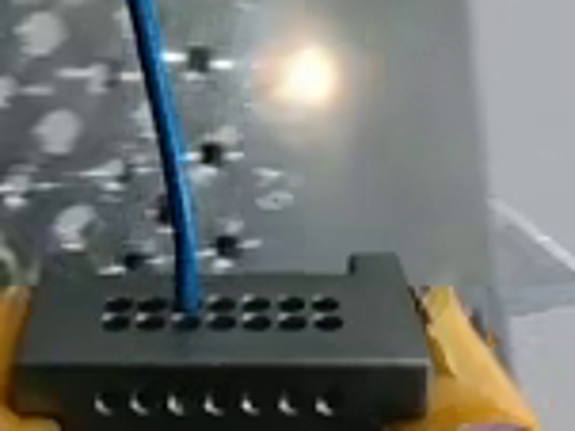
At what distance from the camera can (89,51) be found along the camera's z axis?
227 mm

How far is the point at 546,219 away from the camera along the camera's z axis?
0.283 meters

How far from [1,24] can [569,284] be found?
15.0 centimetres

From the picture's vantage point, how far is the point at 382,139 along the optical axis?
248 mm

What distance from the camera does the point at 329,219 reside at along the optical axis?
247 mm

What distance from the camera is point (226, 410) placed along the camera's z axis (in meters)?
0.113

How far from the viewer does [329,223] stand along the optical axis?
9.72 inches

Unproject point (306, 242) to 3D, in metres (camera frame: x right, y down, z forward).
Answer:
(0.004, 0.006, 0.246)

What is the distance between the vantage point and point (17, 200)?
22.7 cm

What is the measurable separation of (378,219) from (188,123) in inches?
1.86

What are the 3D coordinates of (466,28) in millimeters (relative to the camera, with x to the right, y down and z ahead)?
(39, -40, 250)

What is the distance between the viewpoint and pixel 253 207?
0.242 meters

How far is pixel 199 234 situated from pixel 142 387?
129 millimetres

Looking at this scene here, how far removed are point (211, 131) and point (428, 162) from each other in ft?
0.161
